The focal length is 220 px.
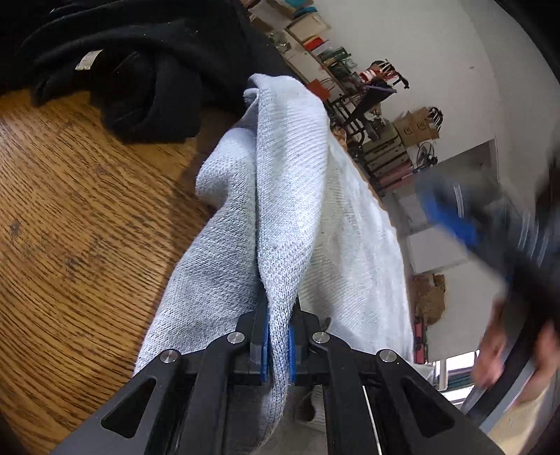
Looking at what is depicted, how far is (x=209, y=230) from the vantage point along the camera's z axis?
12.0 centimetres

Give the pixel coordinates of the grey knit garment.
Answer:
[290, 182]

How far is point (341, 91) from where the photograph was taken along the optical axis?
6.022 ft

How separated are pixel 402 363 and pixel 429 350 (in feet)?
12.78

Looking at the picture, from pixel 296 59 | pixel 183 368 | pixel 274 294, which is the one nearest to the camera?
pixel 183 368

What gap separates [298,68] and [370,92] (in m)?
0.83

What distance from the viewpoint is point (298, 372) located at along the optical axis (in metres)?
0.07

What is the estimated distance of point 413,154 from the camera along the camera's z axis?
2.42 metres

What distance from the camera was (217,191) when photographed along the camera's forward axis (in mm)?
134

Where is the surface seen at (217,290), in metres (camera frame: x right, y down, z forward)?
(-0.035, 0.029, 0.117)

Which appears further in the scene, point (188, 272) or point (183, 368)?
point (188, 272)

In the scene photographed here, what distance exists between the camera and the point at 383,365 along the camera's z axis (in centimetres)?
6.0

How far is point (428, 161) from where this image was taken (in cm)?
225.1

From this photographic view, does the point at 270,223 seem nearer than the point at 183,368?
No

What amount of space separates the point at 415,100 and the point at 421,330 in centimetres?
327.1

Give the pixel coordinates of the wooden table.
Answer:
[77,217]

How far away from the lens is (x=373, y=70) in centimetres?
150.9

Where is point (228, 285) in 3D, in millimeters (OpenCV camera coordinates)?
(-29, 26, 119)

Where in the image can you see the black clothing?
[147, 70]

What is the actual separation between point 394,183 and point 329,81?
65.50 inches
